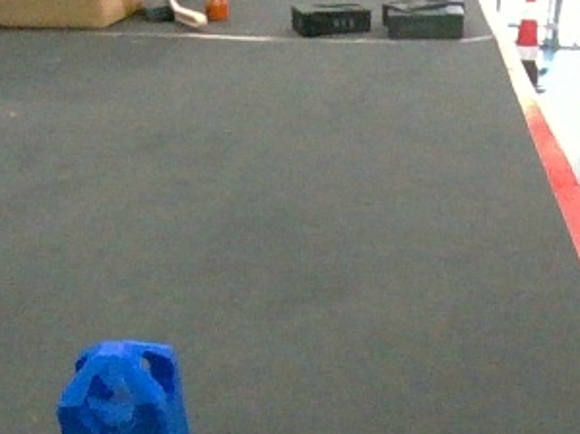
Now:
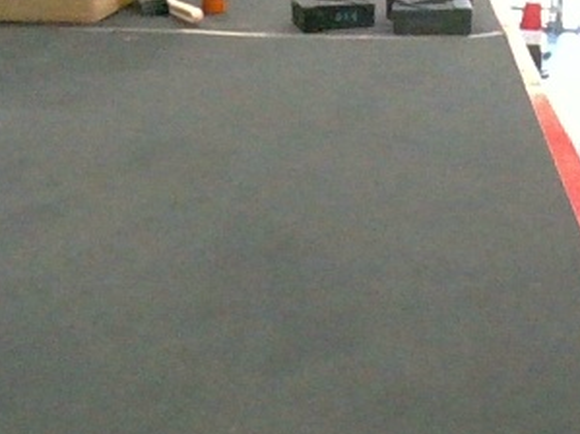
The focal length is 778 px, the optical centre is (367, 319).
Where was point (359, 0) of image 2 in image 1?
[356, 7]
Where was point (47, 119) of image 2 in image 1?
[59, 110]
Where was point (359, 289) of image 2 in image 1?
[351, 251]
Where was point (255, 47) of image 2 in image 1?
[256, 49]
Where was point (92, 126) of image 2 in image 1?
[101, 117]
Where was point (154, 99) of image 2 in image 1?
[160, 94]
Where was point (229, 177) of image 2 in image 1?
[231, 159]
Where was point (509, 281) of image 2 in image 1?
[489, 245]
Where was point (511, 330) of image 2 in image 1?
[489, 284]
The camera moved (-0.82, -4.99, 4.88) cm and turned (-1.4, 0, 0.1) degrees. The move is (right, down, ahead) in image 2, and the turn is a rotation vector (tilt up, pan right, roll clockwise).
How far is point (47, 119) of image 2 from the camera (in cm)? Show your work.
Match in image 1: (59, 110)
Lens distortion: small
With the camera's turn undone = (59, 110) rotated by (1.4, 0, -0.1) degrees = (56, 90)
Disparity in y = 90 - 119 = -29 px
Pixels from centre = 90 - 319 = -229 px
Depth = (focal length * move down - pixels from centre * move ahead) / disparity = (778 * (-4.99) - (-229) * 4.88) / (-29) = (-3882.22 - (-1117.52)) / (-29) = -2764.7 / (-29) = 95.3 cm
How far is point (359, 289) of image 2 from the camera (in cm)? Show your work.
Match in image 1: (351, 251)
Lens distortion: small
With the camera's turn undone = (351, 251) rotated by (1.4, 0, -0.1) degrees = (351, 232)
Disparity in y = 232 - 289 = -57 px
Pixels from centre = 232 - 319 = -87 px
Depth = (focal length * move down - pixels from centre * move ahead) / disparity = (778 * (-4.99) - (-87) * 4.88) / (-57) = (-3882.22 - (-424.56)) / (-57) = -3457.66 / (-57) = 60.7 cm
